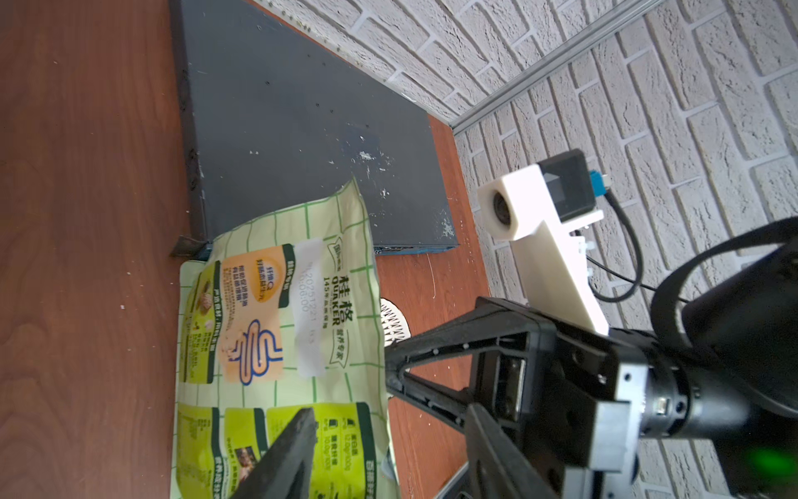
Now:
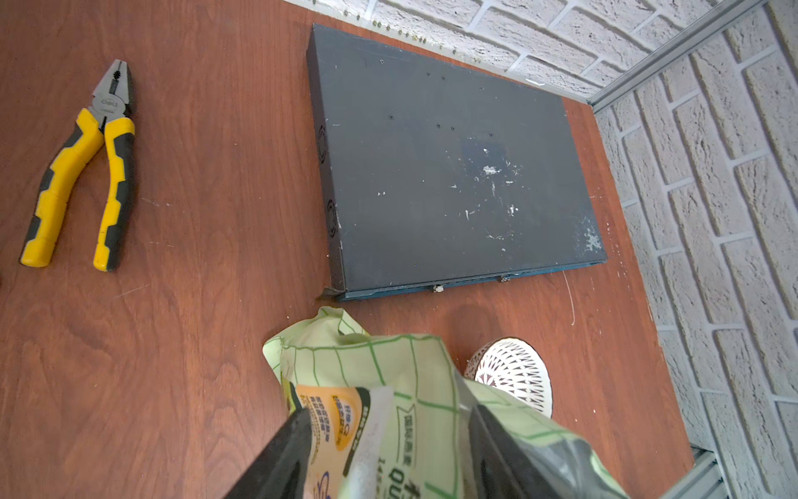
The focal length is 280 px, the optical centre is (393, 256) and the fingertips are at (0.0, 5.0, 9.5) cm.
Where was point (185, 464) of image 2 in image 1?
out of view
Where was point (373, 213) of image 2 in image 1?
[240, 170]
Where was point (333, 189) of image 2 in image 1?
[195, 138]
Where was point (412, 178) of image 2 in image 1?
[288, 145]
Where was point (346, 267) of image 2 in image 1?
[208, 218]
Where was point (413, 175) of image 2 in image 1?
[290, 143]
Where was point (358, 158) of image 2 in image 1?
[227, 112]
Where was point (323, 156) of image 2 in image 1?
[184, 103]
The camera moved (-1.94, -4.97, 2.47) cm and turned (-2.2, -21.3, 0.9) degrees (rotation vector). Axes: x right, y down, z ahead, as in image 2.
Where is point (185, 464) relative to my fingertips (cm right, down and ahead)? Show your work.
In image 1: out of view, so can't triangulate
Depth by eye ≈ 22.0 cm
Right of the camera ≈ -16.4 cm
Down from the camera ≈ 15.3 cm
Offset = (right, down, depth) - fingertips = (-16.4, 15.3, 22.0) - (0.0, 5.0, 9.5) = (-16.4, 10.3, 12.5) cm
If I closed now, would that point be between the fingertips? no
